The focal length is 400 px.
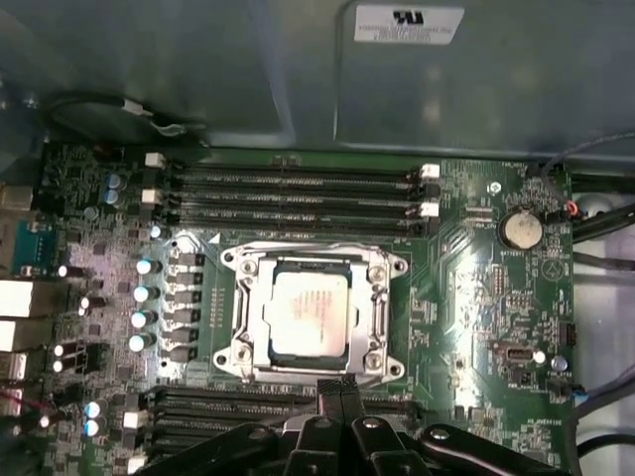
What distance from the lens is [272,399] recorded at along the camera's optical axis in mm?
210

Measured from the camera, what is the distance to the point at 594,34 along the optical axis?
0.114 m

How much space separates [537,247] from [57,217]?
27.0 centimetres

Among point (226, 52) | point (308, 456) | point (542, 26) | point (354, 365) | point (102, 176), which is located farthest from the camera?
point (102, 176)

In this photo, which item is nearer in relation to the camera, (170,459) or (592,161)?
(170,459)

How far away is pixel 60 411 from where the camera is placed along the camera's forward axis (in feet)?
0.691

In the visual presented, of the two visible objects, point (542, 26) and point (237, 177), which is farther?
point (237, 177)

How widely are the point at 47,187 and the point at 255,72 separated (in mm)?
153

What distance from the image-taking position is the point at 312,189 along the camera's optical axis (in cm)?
22.0

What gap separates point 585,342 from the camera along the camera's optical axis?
8.83 inches

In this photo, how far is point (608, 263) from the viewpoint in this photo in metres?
0.229

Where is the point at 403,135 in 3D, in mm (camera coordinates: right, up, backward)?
(45, 55, -201)

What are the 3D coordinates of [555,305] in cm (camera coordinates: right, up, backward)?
(13.1, -3.5, -21.3)

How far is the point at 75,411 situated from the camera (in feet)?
0.697

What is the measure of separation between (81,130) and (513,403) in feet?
0.879

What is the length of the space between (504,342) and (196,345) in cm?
16.7

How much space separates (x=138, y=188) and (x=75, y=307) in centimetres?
7.5

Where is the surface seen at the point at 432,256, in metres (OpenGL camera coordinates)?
(0.064, -0.008, -0.217)

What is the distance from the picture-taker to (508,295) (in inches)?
8.44

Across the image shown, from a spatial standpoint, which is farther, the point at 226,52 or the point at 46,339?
the point at 46,339

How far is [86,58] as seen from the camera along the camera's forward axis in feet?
0.476

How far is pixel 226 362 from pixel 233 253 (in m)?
0.059

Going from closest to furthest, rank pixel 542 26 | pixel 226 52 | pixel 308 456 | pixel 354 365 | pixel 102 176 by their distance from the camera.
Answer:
1. pixel 308 456
2. pixel 542 26
3. pixel 226 52
4. pixel 354 365
5. pixel 102 176
